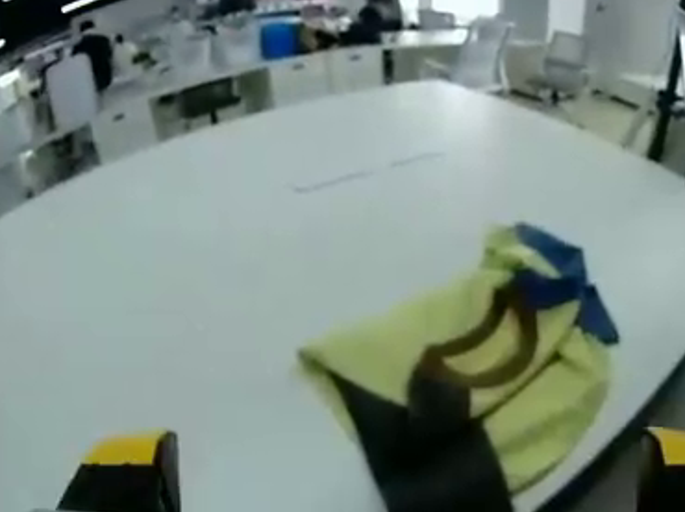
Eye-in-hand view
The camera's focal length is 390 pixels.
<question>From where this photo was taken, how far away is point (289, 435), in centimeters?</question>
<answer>30.3 centimeters</answer>
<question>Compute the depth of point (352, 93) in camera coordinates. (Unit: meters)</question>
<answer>1.234 meters</answer>
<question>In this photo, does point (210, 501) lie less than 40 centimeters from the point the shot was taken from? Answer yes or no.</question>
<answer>Yes</answer>
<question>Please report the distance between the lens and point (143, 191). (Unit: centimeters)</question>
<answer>77.6 centimeters</answer>
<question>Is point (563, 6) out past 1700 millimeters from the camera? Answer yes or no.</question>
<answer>Yes</answer>
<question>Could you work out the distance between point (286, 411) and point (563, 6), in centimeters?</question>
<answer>469.6 centimeters</answer>
